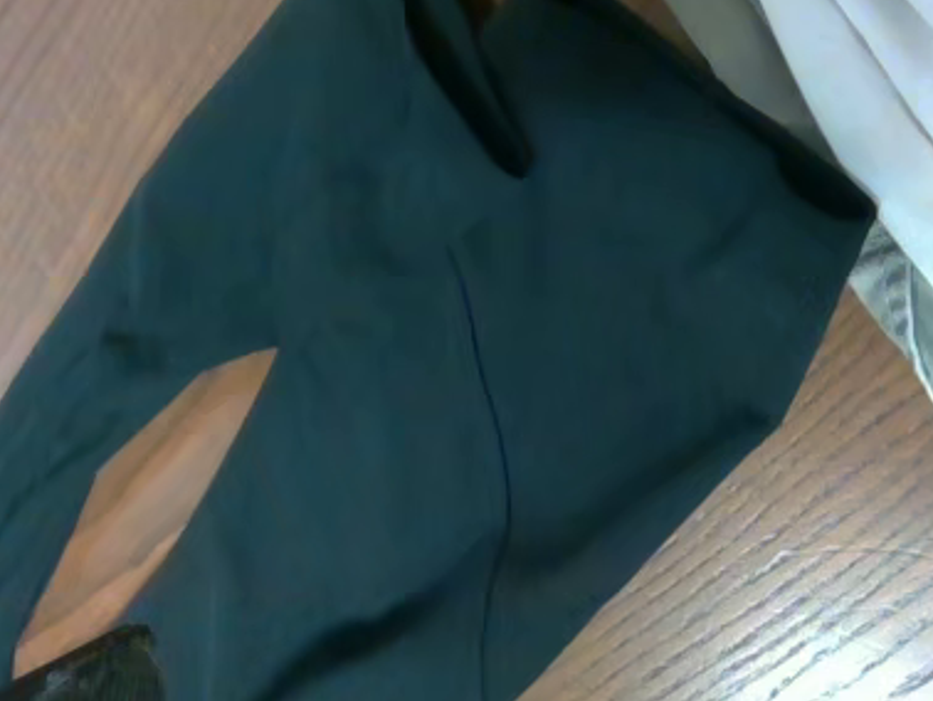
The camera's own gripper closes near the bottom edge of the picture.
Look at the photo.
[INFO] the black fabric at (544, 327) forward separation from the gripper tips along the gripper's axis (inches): 5.5
